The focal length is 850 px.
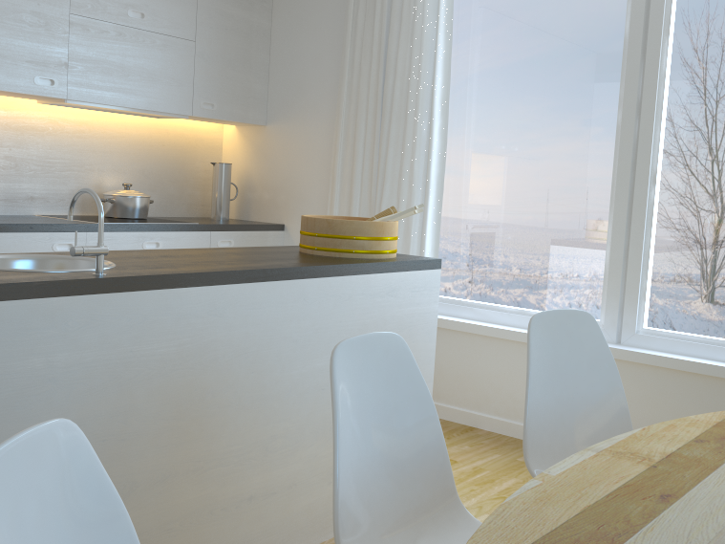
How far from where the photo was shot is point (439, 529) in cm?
186

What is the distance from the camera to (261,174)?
530cm

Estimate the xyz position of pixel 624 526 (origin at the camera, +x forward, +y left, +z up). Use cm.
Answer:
(128, -39, -38)

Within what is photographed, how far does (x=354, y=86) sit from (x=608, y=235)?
1.66 meters

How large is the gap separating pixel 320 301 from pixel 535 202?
73.9 inches

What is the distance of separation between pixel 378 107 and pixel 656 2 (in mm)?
1514

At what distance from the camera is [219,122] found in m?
5.24

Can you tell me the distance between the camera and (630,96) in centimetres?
391

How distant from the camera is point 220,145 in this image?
18.0ft

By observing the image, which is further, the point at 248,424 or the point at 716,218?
the point at 716,218

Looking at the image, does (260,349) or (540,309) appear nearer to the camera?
(260,349)

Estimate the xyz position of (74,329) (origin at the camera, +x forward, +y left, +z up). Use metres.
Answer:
(2.03, 0.69, -0.14)

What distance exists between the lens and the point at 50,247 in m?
3.95

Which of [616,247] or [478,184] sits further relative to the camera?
[478,184]

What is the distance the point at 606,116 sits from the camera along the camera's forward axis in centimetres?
402

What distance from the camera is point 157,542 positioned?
7.57 feet

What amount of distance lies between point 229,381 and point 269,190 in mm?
2926

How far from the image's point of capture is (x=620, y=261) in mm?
3972

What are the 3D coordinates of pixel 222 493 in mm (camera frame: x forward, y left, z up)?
(2486, 411, -649)

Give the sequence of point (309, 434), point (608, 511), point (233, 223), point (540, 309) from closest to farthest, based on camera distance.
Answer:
1. point (608, 511)
2. point (309, 434)
3. point (540, 309)
4. point (233, 223)

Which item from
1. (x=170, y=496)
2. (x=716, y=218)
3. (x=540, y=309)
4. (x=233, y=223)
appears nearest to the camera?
(x=170, y=496)

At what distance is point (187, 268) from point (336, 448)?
95 centimetres

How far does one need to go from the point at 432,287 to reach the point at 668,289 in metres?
1.29
